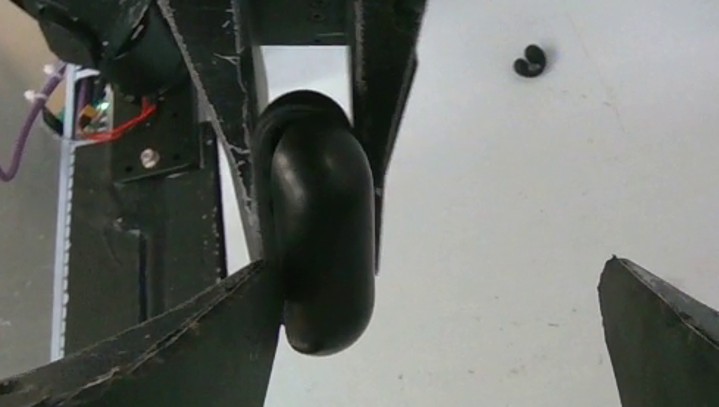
1. What's the range from the camera to the spot at pixel (474, 187)?
18.1 inches
2. depth of the spot at pixel (94, 91)
22.7 inches
3. How far back from the lens is the spot at pixel (299, 110)?
6.1 inches
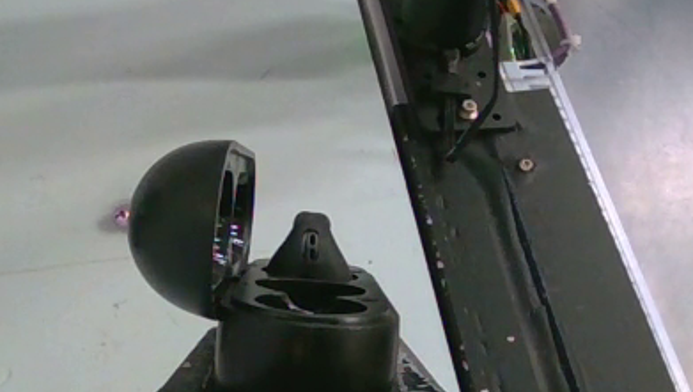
4. What's the range from the camera to the spot at pixel (394, 141)?
21.0 inches
5. depth of the spot at pixel (34, 384)
15.4 inches
6. How far back from the lens is the spot at pixel (642, 100)?
22.5 inches
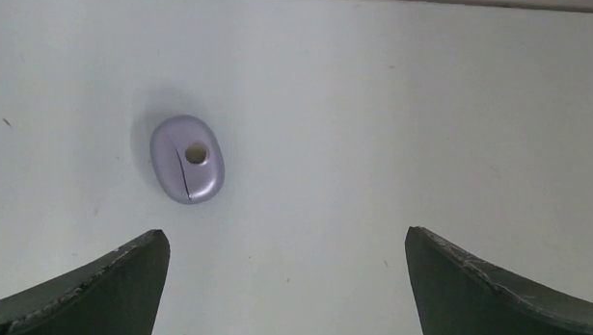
7. What's the range from the camera to the spot at pixel (298, 90)?
12.6 inches
8. depth of the spot at pixel (311, 151)
12.5 inches
9. How far back from the lens is the spot at pixel (591, 246)?
12.9 inches
